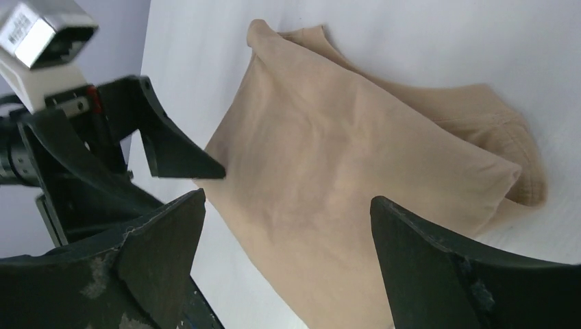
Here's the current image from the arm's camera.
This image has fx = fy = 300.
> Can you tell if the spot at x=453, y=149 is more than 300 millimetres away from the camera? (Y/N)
N.
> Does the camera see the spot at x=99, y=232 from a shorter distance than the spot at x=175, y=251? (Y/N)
N.
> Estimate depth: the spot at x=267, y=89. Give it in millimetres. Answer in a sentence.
Its depth is about 310 millimetres.
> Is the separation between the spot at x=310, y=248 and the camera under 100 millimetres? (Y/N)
N.
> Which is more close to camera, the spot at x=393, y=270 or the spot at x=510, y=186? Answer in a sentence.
The spot at x=393, y=270 is closest.
